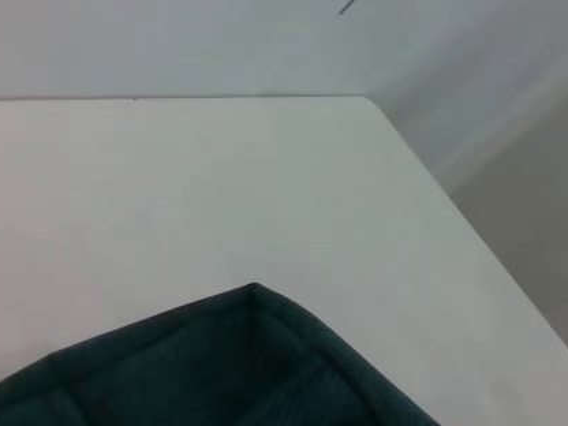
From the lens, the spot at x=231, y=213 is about 24in away.
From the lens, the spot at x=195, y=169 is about 24in away.
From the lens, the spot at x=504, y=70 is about 44in away.
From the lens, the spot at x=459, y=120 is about 48in away.
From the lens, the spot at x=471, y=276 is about 31in away.
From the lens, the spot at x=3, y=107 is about 20in away.
